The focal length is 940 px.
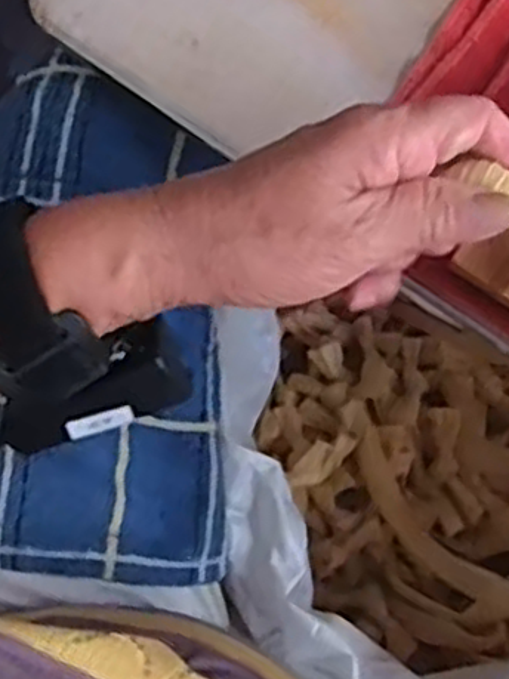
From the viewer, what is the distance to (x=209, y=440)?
1.595 feet

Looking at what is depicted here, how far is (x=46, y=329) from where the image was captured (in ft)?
1.008

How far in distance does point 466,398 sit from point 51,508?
0.345 m

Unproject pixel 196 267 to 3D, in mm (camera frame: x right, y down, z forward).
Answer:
(-18, -24, 303)

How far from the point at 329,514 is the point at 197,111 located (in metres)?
0.335

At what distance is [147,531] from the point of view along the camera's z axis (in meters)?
0.466

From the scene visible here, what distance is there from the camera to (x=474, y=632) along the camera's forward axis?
0.659m

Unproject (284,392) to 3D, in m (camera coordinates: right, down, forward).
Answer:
(0.023, 0.038, 0.689)

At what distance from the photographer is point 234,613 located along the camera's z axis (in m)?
0.523

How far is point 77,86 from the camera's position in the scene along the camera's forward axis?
44.5 centimetres

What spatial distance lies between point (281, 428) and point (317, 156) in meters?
0.384

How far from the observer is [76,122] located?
0.441m

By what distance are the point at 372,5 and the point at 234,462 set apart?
24.1cm

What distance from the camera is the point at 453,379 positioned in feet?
2.254

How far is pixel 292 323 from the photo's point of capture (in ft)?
2.312

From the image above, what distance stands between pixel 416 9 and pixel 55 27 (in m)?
0.168

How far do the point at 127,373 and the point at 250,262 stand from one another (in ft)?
0.267

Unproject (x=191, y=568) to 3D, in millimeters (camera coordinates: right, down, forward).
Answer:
(-30, 113, 477)

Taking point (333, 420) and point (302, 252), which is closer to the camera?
point (302, 252)
